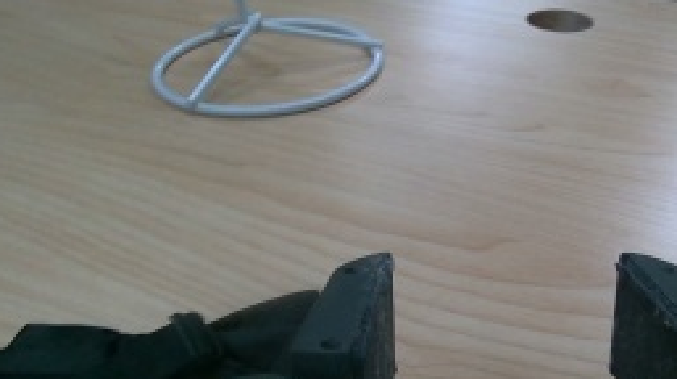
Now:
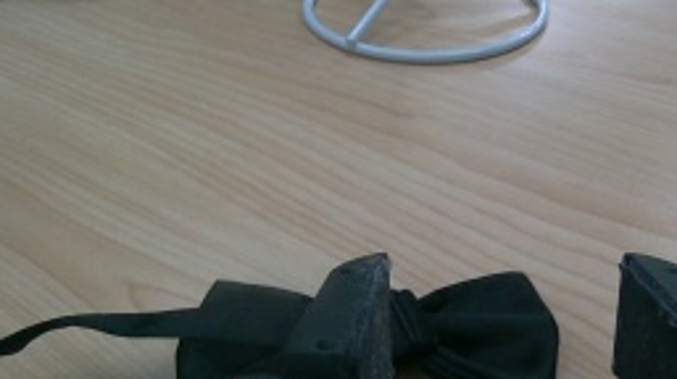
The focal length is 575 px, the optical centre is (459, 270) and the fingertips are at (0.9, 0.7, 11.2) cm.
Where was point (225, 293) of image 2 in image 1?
[36, 335]
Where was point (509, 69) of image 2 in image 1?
[341, 115]
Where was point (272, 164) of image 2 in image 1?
[105, 219]
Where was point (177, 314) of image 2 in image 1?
out of view
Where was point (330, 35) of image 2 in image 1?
[173, 97]
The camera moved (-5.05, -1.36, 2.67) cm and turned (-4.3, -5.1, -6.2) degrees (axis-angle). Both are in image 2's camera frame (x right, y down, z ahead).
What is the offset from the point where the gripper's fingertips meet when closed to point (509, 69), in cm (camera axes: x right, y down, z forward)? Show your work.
Match in image 1: (341, 115)
Lens distortion: small
With the camera's turn undone = (341, 115) rotated by (4.3, 5.1, 6.2) degrees = (411, 61)
Shift in x = 411 - 509 = -98 px
Pixels from centre = 411 - 459 = -48 px
Depth = (focal length · move right - pixels from centre · move ahead) / shift = (575 · (-5.05) - (-48) · 2.67) / (-98) = (-2903.75 - (-128.16)) / (-98) = -2775.59 / (-98) = 28.3 cm
Right of the camera = (x - centre x) · depth / focal length = (509 - 459) · 28.3 / 575 = 2.5 cm
Down from the camera = (y - centre y) · depth / focal length = (69 - 270) · 28.3 / 575 = -9.9 cm
Offset = (right, down, depth) - fingertips = (2.5, -9.9, 28.3) - (0.9, 0.7, 11.2) = (1.6, -10.6, 17.1) cm
If I closed now, would that point be between the fingertips? no
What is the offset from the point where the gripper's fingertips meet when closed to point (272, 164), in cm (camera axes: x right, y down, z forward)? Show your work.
Match in image 1: (105, 219)
Lens distortion: small
With the camera's turn undone = (105, 219) rotated by (4.3, 5.1, 6.2) degrees = (178, 145)
Shift in x = 178 - 272 = -94 px
Pixels from centre = 178 - 459 = -281 px
Depth = (focal length · move right - pixels from centre · move ahead) / shift = (575 · (-5.05) - (-281) · 2.67) / (-94) = (-2903.75 - (-750.27)) / (-94) = -2153.48 / (-94) = 22.9 cm
Right of the camera = (x - centre x) · depth / focal length = (272 - 459) · 22.9 / 575 = -7.4 cm
Down from the camera = (y - centre y) · depth / focal length = (164 - 270) · 22.9 / 575 = -4.2 cm
Offset = (right, down, depth) - fingertips = (-7.4, -4.2, 22.9) - (0.9, 0.7, 11.2) = (-8.3, -4.9, 11.7) cm
If I closed now, would that point be between the fingertips? no
